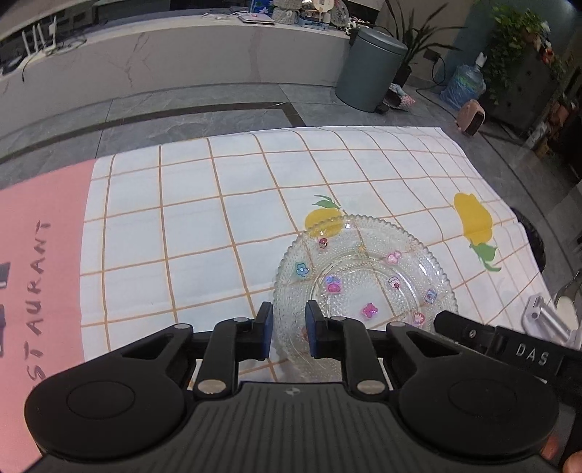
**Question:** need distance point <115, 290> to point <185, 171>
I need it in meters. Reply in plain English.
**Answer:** The Euclidean distance from point <115, 290> to point <185, 171> measures 0.117 meters.

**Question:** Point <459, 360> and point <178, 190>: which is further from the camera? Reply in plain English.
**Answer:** Of the pair point <459, 360> and point <178, 190>, the one farther out is point <178, 190>.

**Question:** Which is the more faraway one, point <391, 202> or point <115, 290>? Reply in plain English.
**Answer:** Comparing point <391, 202> with point <115, 290>, the object at greater depth is point <391, 202>.

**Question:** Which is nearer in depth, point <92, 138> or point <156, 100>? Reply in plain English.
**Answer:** Comparing how far point <92, 138> and point <156, 100> are from the camera, the nearer is point <92, 138>.

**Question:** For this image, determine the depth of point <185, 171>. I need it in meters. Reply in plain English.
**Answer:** Point <185, 171> lies at roughly 0.217 meters from the camera.

